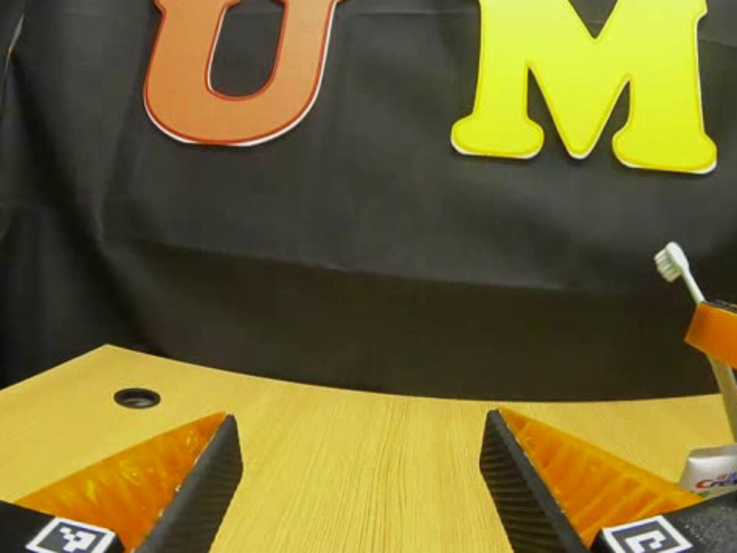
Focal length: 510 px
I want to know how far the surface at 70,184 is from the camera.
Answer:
Estimated at 559 mm.
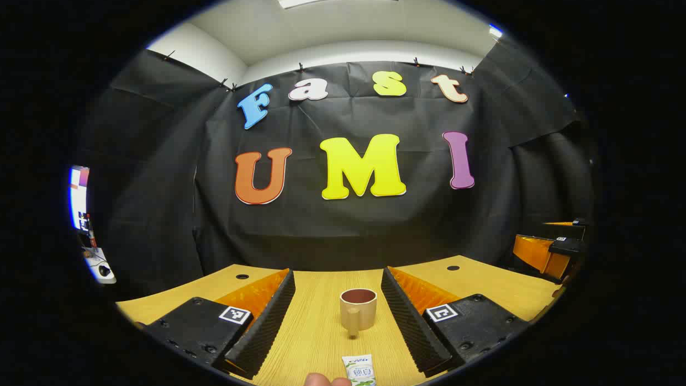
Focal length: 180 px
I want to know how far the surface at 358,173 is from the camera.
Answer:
Estimated at 691 mm.
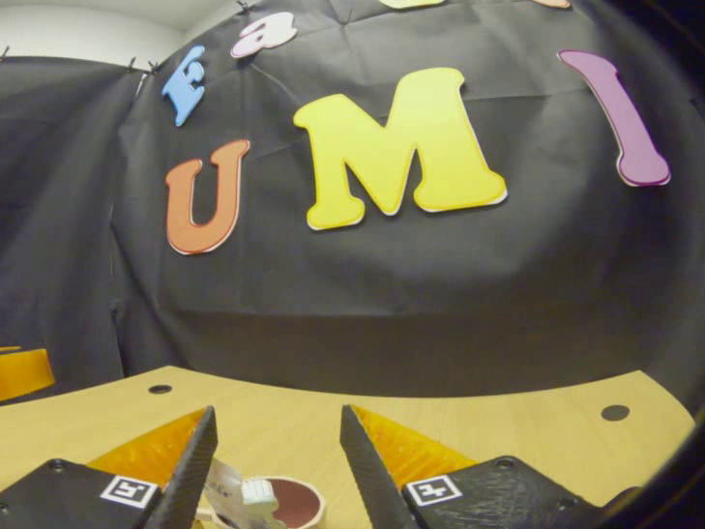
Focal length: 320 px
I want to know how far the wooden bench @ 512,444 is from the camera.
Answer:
Estimated at 304 mm.
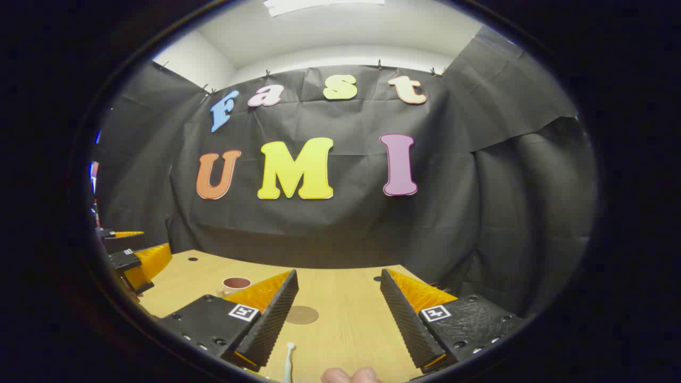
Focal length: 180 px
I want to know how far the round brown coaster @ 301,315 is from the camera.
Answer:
Estimated at 336 mm.
